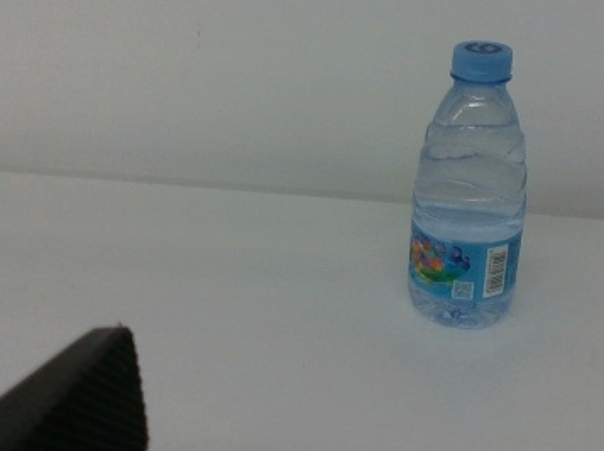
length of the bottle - 17.3 centimetres
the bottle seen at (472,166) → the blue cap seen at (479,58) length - 6.2 centimetres
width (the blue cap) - 3.4 centimetres
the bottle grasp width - 6.4 centimetres
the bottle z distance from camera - 44.3 centimetres
